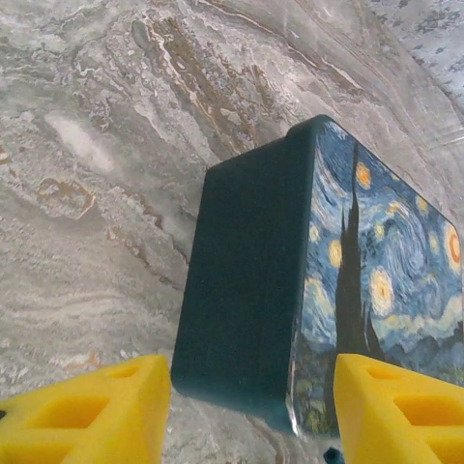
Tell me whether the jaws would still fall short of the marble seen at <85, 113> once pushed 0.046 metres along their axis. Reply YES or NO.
YES
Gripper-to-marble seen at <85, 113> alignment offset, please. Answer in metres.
left by 0.073 metres, up by 0.045 metres
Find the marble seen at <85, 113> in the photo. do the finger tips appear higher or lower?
lower
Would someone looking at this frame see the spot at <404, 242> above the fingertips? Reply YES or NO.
YES
